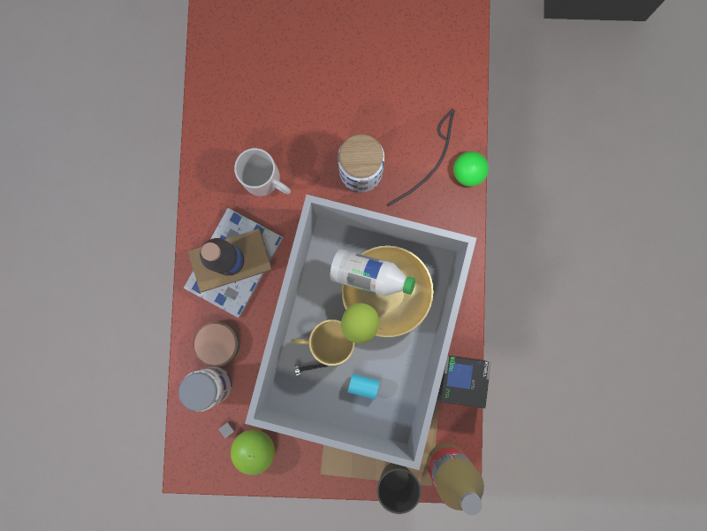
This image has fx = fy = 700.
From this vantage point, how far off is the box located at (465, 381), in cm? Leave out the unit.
126

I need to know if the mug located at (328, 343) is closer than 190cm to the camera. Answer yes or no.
Yes

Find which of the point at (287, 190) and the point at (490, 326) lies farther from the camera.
point at (490, 326)

